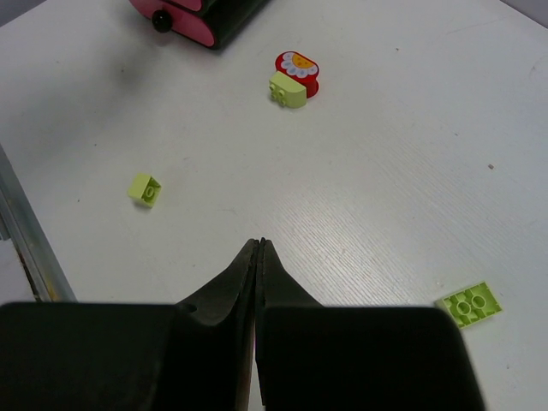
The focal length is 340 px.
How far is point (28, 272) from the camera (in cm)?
41.1
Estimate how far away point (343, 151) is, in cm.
42.2
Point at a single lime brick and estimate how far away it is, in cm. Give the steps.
Position in the image: (144, 189)
Endpoints: (138, 203), (151, 176)
Apparent span = √((151 − 138)² + (203 − 176)²) = 30 px
Actual span ≈ 3.6 cm
Distance from the camera = focal length × actual span / apparent span = 340 × 3.6 / 30 = 40.8 cm
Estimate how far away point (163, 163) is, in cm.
44.7
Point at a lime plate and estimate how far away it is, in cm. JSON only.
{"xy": [467, 304], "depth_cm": 32.4}
